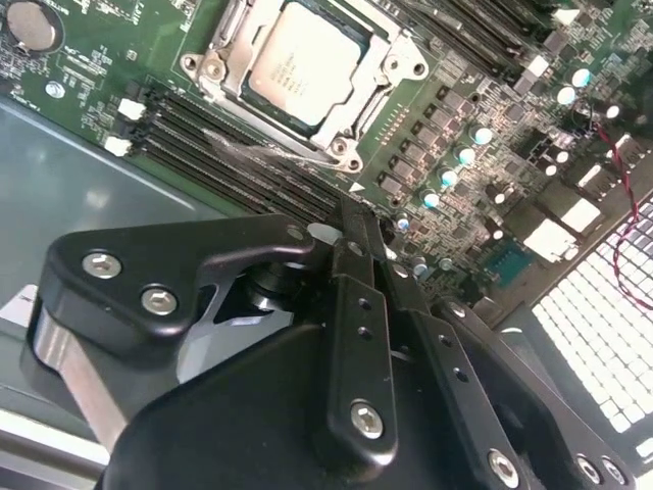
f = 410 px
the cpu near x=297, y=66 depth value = 7.4 in
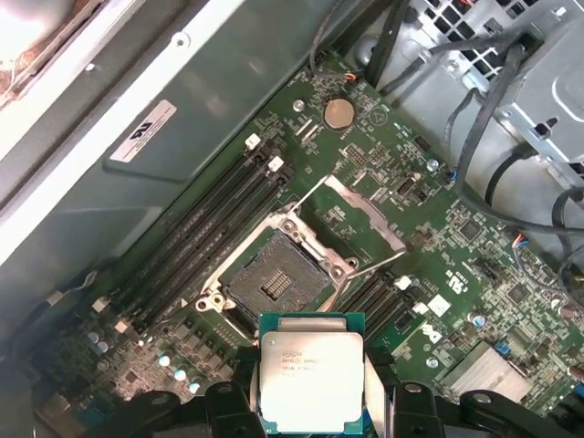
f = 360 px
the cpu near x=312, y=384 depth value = 5.7 in
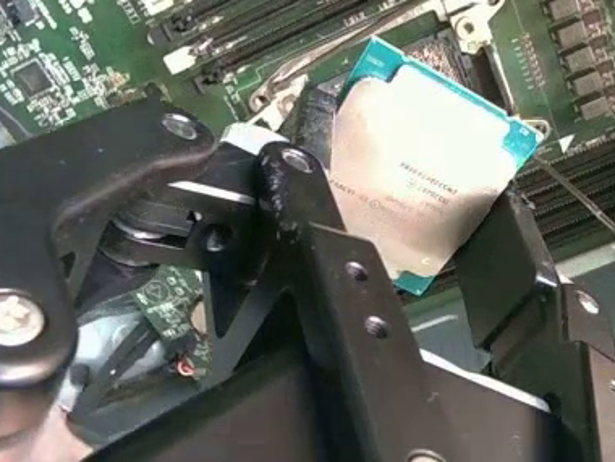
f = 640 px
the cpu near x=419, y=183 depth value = 5.7 in
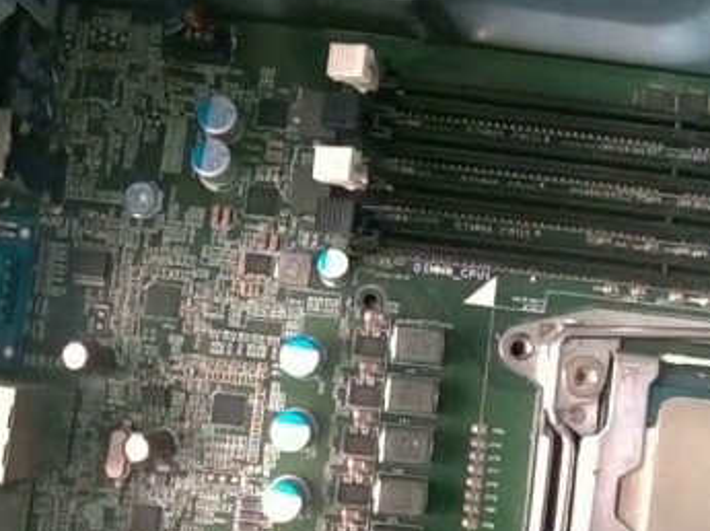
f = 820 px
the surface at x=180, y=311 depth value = 6.9 in
